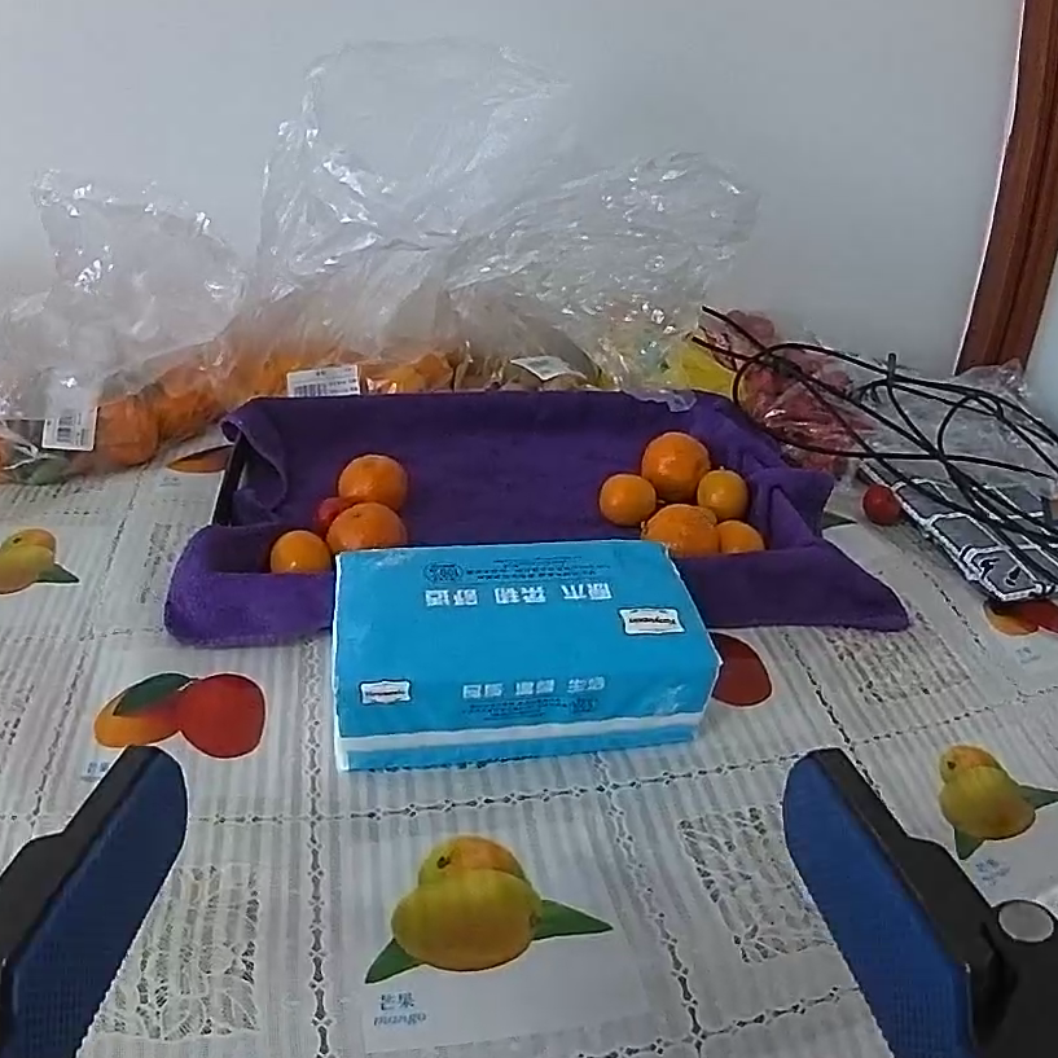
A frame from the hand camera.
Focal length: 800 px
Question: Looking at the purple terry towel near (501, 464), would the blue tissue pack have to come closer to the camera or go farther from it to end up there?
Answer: Farther.

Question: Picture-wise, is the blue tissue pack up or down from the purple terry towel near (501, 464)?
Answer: Down.

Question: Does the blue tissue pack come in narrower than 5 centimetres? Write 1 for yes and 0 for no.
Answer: 0

